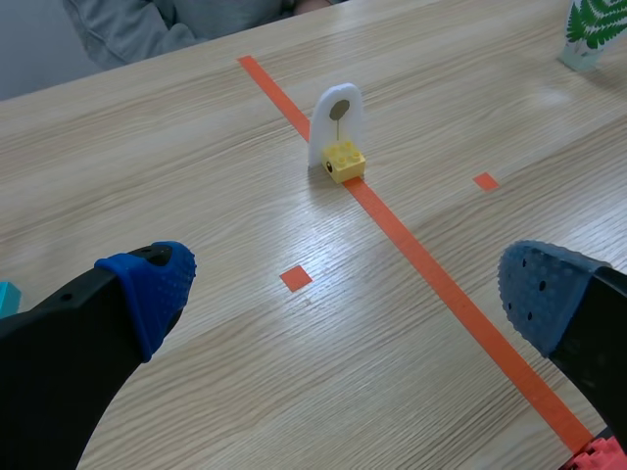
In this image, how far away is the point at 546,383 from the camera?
276 mm

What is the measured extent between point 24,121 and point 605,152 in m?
0.650

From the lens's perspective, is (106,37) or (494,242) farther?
(106,37)

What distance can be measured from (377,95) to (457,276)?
254mm

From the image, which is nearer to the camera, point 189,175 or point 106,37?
point 189,175

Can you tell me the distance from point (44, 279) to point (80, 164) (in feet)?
0.447

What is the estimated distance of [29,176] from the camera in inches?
15.33

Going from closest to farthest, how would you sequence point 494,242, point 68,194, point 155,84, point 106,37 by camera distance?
point 494,242 < point 68,194 < point 155,84 < point 106,37

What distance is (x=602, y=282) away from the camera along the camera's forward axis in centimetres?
7.6

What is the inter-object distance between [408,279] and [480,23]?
45.9 centimetres

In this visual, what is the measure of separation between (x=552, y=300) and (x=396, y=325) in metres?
0.218

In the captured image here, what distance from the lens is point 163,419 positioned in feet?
0.859

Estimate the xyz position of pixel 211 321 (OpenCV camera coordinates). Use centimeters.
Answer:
(-8.3, 6.2, 30.2)

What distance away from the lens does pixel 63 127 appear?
0.432 m

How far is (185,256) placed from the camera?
10.4cm

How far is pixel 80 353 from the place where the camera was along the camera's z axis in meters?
0.073

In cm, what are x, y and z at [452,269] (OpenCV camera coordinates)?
(11.6, 2.3, 32.9)

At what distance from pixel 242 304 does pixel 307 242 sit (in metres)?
0.079

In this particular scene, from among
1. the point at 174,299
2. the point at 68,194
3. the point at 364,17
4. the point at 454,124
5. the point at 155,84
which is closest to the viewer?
the point at 174,299

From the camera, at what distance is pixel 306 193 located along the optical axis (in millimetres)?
377

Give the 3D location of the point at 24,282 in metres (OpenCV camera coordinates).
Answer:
(-0.247, 0.033, 0.321)

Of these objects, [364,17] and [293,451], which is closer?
[293,451]

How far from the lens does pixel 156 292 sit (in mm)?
93
